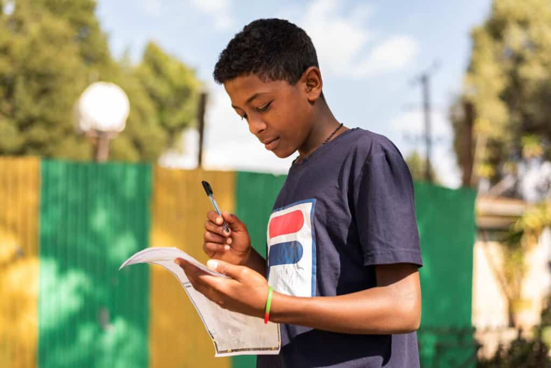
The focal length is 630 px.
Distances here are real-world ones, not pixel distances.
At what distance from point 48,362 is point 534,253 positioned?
62.5ft

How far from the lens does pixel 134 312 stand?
6.13m

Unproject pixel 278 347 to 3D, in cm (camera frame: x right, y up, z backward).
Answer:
(1, -39, -150)

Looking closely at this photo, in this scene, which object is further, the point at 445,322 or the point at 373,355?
the point at 445,322

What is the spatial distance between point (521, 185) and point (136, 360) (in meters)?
27.0

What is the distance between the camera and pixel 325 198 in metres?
1.50

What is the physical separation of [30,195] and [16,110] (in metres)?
19.1

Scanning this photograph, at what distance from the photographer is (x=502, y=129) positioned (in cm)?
2844

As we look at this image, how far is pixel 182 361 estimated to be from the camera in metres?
6.29

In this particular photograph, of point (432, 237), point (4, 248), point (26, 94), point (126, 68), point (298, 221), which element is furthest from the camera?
point (126, 68)

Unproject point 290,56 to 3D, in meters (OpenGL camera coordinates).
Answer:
(0.04, 0.33, -1.63)

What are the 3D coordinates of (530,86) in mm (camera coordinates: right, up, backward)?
(11395, 4344, -28297)

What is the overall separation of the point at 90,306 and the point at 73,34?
23.3m

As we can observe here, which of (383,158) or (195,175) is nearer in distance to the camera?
(383,158)

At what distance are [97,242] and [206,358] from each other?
160 centimetres

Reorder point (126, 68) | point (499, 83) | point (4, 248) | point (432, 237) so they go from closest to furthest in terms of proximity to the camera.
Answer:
point (4, 248) → point (432, 237) → point (499, 83) → point (126, 68)

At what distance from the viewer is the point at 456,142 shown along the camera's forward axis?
29.1 meters

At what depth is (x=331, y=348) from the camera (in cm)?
142

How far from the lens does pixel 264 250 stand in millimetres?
6602

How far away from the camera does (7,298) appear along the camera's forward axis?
576cm

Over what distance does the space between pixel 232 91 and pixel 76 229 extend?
4725mm

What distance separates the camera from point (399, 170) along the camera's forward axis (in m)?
1.45

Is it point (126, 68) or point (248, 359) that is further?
point (126, 68)
